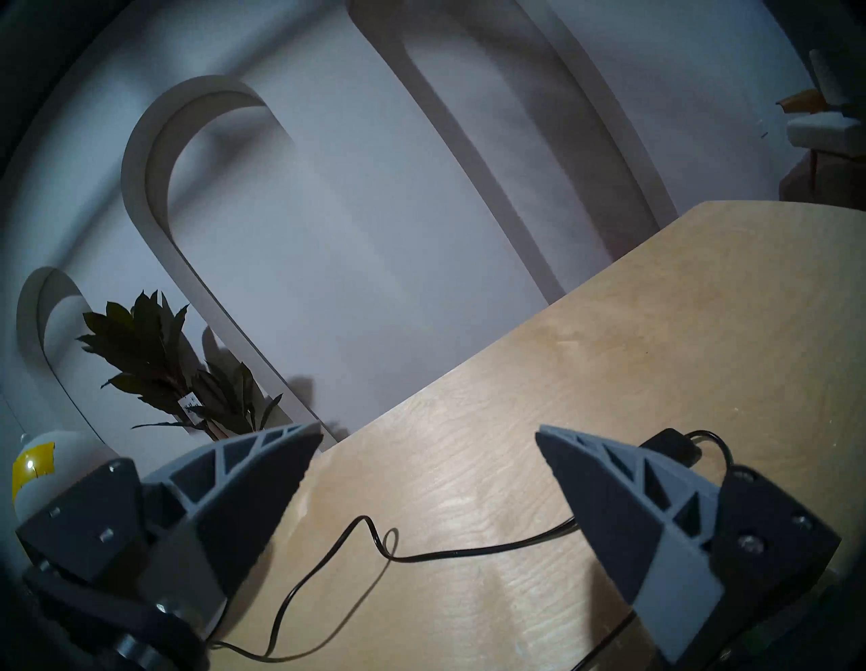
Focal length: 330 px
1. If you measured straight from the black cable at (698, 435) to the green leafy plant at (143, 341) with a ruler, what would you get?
160.6 cm
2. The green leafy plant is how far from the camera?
114.5 cm
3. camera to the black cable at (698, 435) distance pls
18.8 cm
